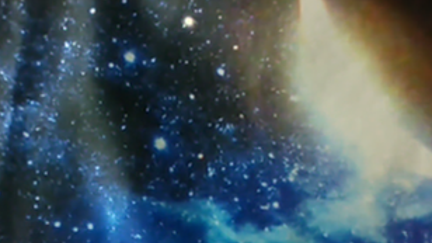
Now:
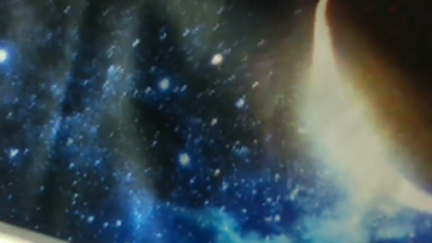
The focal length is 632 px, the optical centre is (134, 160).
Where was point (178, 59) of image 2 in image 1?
[144, 26]
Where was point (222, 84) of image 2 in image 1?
[196, 51]
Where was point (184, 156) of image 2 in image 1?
[160, 141]
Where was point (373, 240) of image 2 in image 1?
[392, 222]
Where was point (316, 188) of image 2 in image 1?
[318, 166]
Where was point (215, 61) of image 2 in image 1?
[186, 24]
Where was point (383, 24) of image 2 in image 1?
out of view
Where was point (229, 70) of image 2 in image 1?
[203, 34]
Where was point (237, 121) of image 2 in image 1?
[219, 94]
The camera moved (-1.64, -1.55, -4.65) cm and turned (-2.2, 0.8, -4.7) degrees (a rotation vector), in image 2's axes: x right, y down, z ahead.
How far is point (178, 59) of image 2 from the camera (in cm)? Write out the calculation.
Same point in image 1: (144, 26)
Lens distortion: small
With the camera's turn undone = (144, 26) rotated by (2.2, -0.8, 4.7) degrees = (147, 1)
Parallax in y = 1 - 59 = -58 px
Pixels from centre = 1 - 160 = -159 px
Depth = (focal length × move down - pixels from centre × move ahead) / parallax = (632 × (-1.55) - (-159) × (-4.65)) / (-58) = (-979.6 - 739.35) / (-58) = -1718.95 / (-58) = 29.6 cm
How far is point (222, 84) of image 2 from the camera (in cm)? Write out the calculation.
Same point in image 1: (196, 51)
Lens distortion: small
With the camera's turn undone = (196, 51) rotated by (2.2, -0.8, 4.7) degrees = (197, 31)
Parallax in y = 31 - 84 = -53 px
Pixels from centre = 31 - 160 = -129 px
Depth = (focal length × move down - pixels from centre × move ahead) / parallax = (632 × (-1.55) - (-129) × (-4.65)) / (-53) = (-979.6 - 599.85) / (-53) = -1579.45 / (-53) = 29.8 cm
